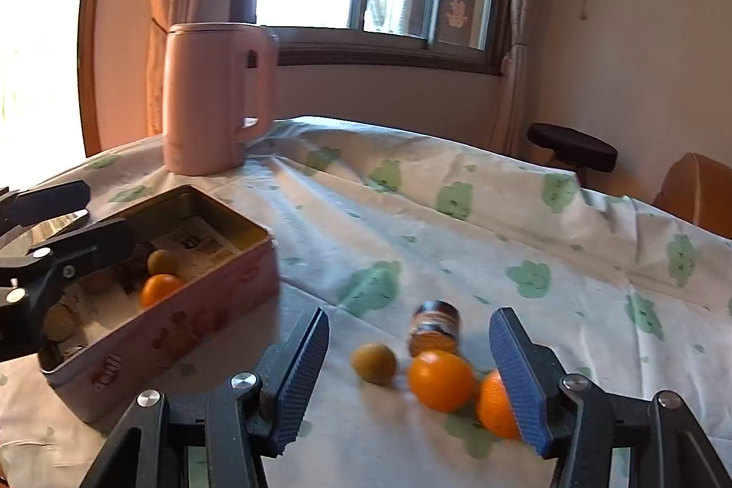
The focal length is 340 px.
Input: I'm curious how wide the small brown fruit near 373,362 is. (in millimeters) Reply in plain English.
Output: From the image, the width of the small brown fruit near 373,362 is estimated at 28 mm.
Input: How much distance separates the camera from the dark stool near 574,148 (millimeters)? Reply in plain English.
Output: The dark stool near 574,148 has a depth from the camera of 1751 mm.
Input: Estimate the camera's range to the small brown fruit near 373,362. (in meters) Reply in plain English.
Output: Measured from the camera, the small brown fruit near 373,362 is 0.187 m away.
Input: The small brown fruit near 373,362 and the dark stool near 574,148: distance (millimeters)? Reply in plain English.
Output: Taking depth into account, the small brown fruit near 373,362 and the dark stool near 574,148 are 1913 mm apart.
